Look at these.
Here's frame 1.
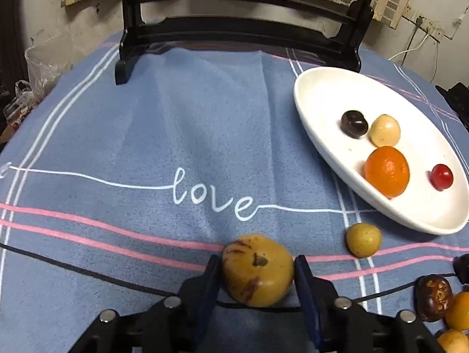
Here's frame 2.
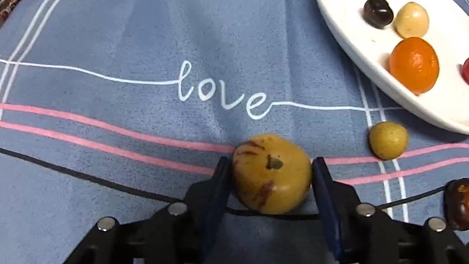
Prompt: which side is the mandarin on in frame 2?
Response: right

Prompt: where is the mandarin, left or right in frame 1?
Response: right

